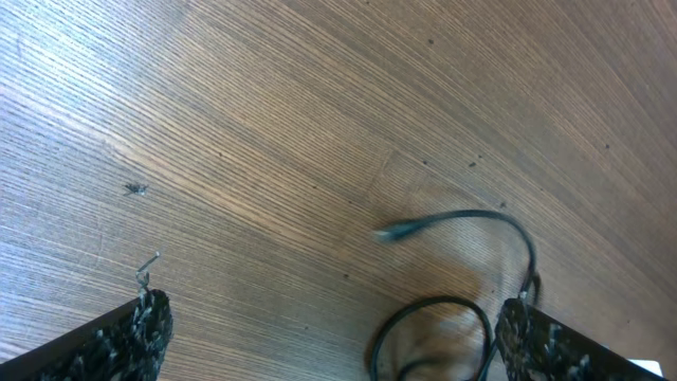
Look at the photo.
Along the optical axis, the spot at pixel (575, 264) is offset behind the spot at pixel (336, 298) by 9.1cm.
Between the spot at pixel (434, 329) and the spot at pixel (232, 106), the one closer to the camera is the spot at pixel (232, 106).
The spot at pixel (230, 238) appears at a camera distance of 23.1cm.
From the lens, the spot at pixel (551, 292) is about 35.0cm away.
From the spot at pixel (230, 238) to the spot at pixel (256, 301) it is 5.0cm.
